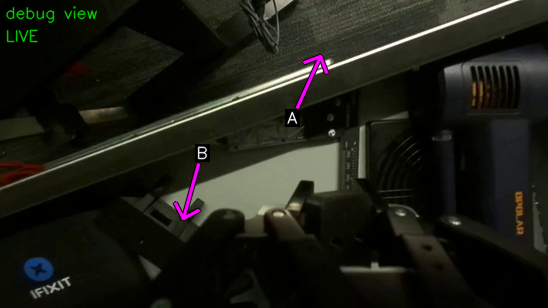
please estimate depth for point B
0.257 meters
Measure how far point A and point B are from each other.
0.882 meters
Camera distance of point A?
1.023 meters
